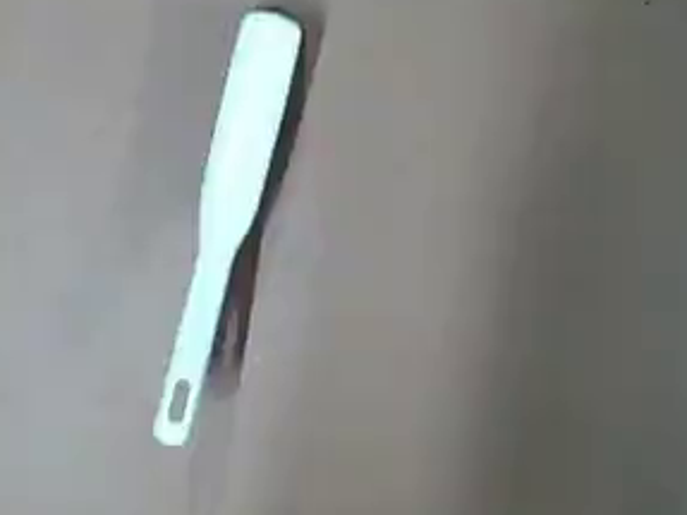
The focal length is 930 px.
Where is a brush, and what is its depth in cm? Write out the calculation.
Pixel: (226, 214)
Endpoints: (168, 443), (276, 13)
Apparent size = sqrt((276 - 168)**2 + (443 - 13)**2) = 443 px
Real size ~ 27.3 cm
Depth = focal length * real size / apparent size = 930 * 27.3 / 443 = 57.3 cm
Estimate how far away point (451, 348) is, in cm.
64.3
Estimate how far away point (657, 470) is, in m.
0.645
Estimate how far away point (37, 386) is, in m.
0.674
